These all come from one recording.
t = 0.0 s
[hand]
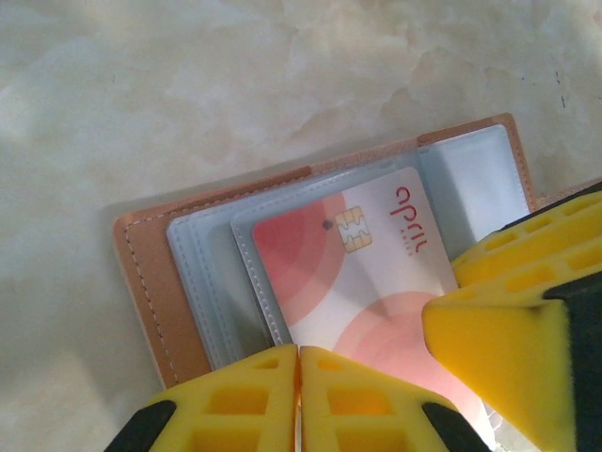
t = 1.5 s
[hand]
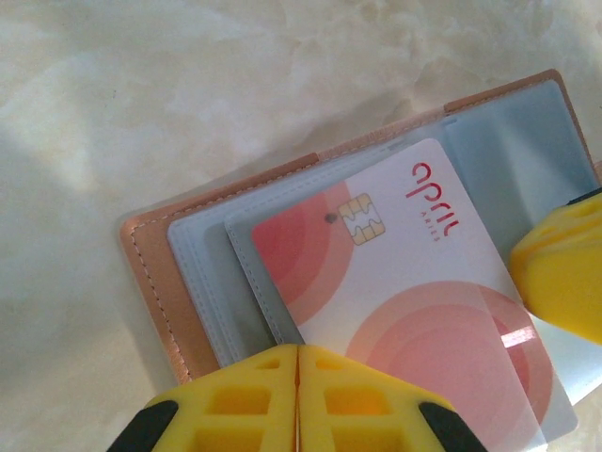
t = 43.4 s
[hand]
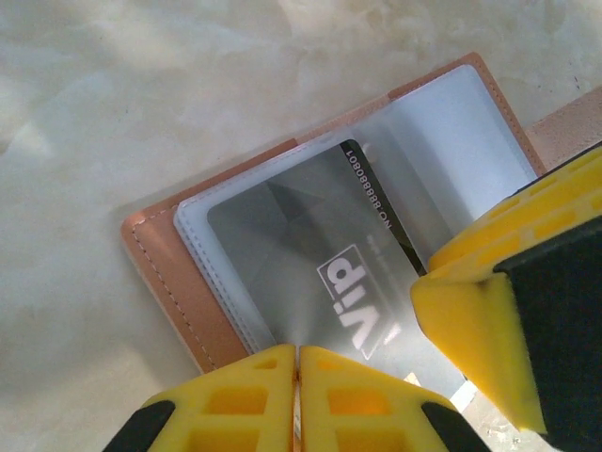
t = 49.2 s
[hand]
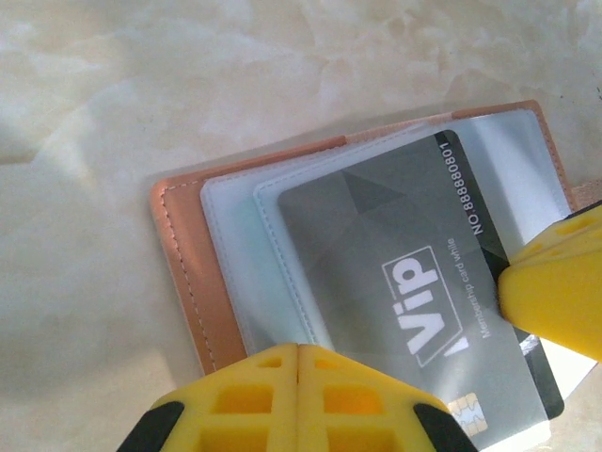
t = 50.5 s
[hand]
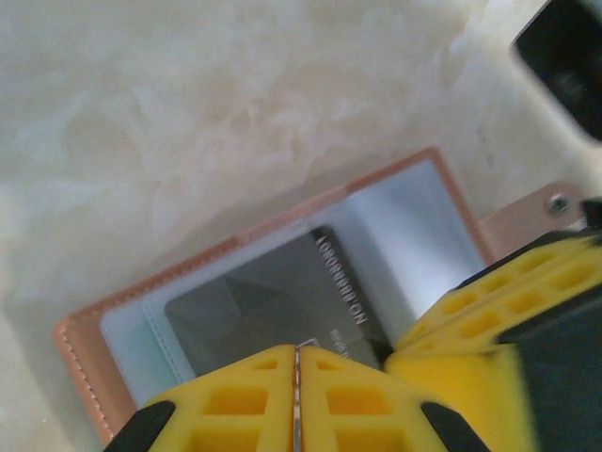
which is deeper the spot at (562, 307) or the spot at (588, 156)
spot at (588, 156)
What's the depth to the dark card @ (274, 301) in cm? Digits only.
10.6
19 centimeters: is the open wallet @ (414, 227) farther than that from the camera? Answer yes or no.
No
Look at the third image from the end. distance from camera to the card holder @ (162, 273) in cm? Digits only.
9.3
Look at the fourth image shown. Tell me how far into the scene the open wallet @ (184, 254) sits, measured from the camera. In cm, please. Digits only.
9.6
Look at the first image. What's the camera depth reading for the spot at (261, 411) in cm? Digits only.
7.2
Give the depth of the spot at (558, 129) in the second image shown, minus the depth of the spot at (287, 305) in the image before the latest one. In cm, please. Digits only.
2.5
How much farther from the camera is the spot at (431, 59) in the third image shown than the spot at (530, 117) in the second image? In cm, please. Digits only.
3.4
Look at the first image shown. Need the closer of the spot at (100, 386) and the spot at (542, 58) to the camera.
spot at (100, 386)
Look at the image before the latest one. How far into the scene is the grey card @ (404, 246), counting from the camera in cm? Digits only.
10.1
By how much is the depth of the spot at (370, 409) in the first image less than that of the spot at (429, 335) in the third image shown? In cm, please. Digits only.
2.5
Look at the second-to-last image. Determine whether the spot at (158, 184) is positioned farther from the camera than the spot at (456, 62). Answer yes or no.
No
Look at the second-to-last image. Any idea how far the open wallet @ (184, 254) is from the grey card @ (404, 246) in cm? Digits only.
5.9
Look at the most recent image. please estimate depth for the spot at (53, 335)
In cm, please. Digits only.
10.4
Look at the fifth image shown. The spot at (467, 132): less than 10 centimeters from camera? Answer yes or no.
No
